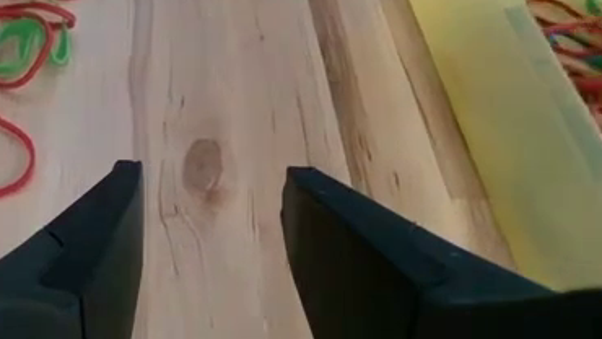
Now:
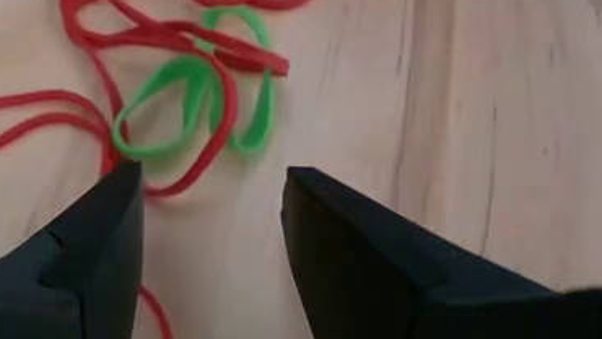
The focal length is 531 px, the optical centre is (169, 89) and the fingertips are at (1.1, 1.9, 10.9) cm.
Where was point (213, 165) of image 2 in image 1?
[39, 70]
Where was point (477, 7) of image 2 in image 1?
out of view
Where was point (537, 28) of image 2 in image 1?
[190, 6]
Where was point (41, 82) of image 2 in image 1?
out of view
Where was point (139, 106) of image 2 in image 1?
out of view
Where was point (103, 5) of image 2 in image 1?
out of view
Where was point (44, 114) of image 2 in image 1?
out of view
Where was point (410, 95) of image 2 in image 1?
[135, 35]
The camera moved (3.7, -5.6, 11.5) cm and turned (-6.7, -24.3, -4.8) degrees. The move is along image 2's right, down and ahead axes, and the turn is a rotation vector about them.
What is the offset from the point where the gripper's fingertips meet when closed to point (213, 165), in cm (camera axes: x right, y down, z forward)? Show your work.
Match in image 1: (39, 70)
Lens distortion: small
Without the rotation = (39, 70) rotated by (6.7, 24.3, 4.8) degrees = (272, 6)
Disparity in y = 6 - 165 = -159 px
Pixels from centre = 6 - 89 = -83 px
Depth = (focal length * move down - pixels from centre * move ahead) / disparity = (531 * (-5.6) - (-83) * 11.5) / (-159) = (-2973.6 - (-954.5)) / (-159) = -2019.1 / (-159) = 12.7 cm
Right of the camera = (x - centre x) * depth / focal length = (213 - 169) * 12.7 / 531 = 1.1 cm
Down from the camera = (y - centre y) * depth / focal length = (165 - 89) * 12.7 / 531 = 1.8 cm
From the fingertips = (right, down, depth) - fingertips = (1.1, 1.8, 12.7) - (1.1, 1.9, 10.9) = (0.0, -0.1, 1.8) cm
Would the fingertips close on that exact spot? no
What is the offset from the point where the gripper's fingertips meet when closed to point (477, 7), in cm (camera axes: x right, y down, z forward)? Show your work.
Match in image 1: out of view, so can't triangulate
Depth by eye ≈ 13.9 cm
Right of the camera = (x - centre x) * depth / focal length = (477 - 169) * 13.9 / 531 = 8.1 cm
Down from the camera = (y - centre y) * depth / focal length = (7 - 89) * 13.9 / 531 = -2.1 cm
From the fingertips = (right, down, depth) - fingertips = (8.1, -2.1, 13.9) - (1.1, 1.9, 10.9) = (7.0, -4.0, 3.0) cm
Would the fingertips close on that exact spot? no
